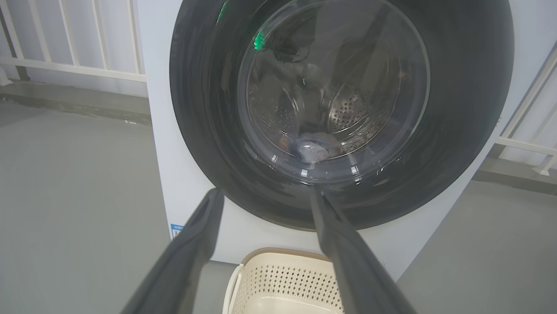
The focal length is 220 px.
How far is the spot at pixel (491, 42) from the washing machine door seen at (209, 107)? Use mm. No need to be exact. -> 411 mm
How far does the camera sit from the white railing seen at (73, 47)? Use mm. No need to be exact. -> 1021 mm
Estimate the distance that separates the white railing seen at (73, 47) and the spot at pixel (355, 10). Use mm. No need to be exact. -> 1352 mm
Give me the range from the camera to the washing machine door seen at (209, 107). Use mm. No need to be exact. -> 385 mm
